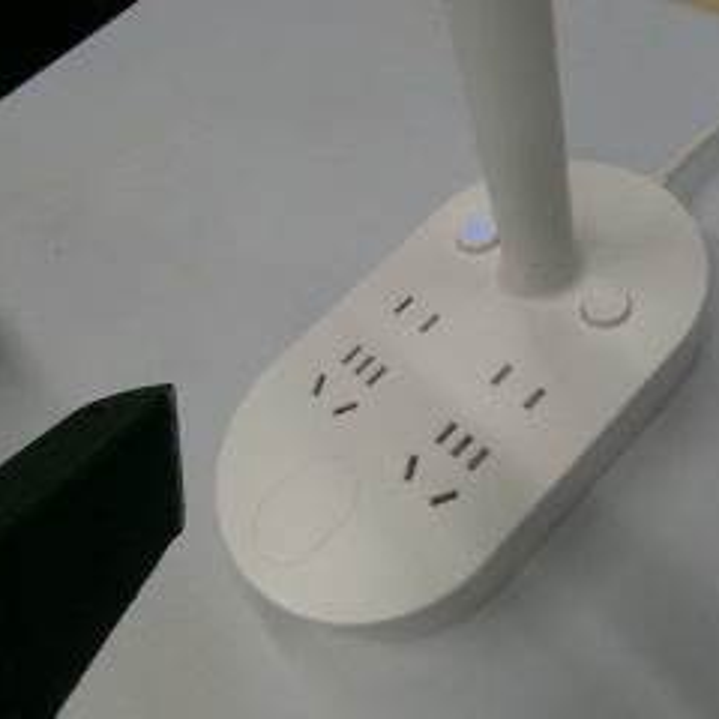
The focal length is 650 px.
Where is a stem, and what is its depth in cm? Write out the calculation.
Location: (516, 136)
Edge pixels: (479, 148), (565, 140)
Size in the image = sqrt((565 - 479)**2 + (148 - 140)**2) = 86 px
True size ~ 2.2 cm
Distance from the camera = focal length * true size / size in the image = 650 * 2.2 / 86 = 16.6 cm
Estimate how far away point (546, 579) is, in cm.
19.0
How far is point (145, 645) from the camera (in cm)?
21.4
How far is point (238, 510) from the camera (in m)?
0.19
